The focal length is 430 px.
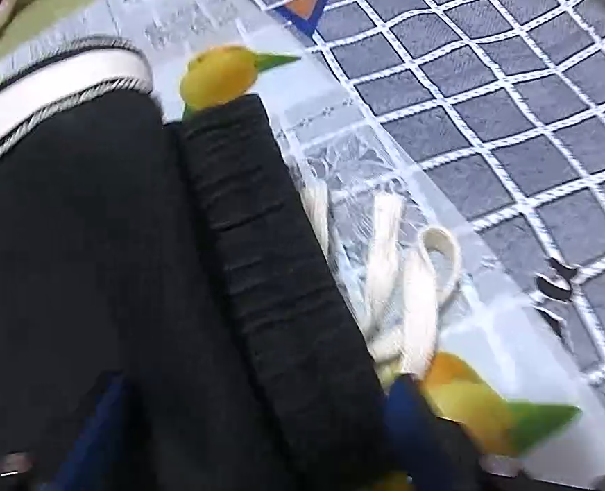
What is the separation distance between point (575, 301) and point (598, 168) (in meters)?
0.079

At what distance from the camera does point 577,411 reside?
4.69 inches

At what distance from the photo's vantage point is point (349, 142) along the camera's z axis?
0.209 m

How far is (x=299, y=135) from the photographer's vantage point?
216 millimetres

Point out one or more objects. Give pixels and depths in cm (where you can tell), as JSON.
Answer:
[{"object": "ribbed black cuff", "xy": [285, 281]}, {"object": "grey checked cloth", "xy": [585, 128], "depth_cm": 18.8}]

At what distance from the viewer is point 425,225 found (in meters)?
0.174

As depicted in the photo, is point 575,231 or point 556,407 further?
point 575,231

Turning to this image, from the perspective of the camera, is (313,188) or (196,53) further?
(196,53)

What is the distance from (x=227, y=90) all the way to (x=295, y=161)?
7.8cm

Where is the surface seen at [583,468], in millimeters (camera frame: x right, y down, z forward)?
(97, 72, 107)

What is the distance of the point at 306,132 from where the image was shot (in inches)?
8.54

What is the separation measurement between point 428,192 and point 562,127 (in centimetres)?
9.2

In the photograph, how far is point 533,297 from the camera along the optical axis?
14.8 centimetres

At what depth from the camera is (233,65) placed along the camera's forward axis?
25.9 cm

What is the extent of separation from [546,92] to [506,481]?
0.708 ft

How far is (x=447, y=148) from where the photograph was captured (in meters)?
0.196

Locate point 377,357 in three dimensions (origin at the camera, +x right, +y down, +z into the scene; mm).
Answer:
(27, 39, 147)

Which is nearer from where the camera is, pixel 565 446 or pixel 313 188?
pixel 565 446
